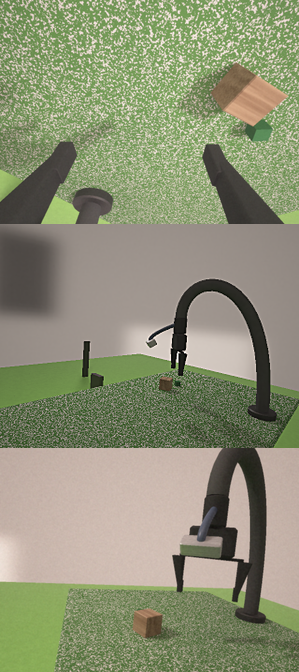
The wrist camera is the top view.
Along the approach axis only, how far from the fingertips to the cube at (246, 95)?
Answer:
60mm.
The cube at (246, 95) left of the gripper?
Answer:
No.
